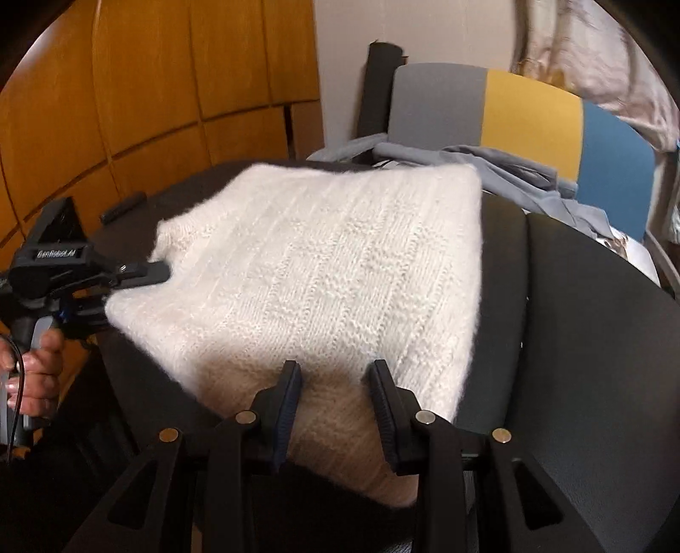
The distance separating the surface at (205,123) and the surface at (226,94) is roughly 0.172 meters.
Of the surface at (346,77) and the surface at (182,109), the camera is farther from the surface at (346,77).
From the surface at (182,109) to the surface at (459,444) it is 1.207 meters.
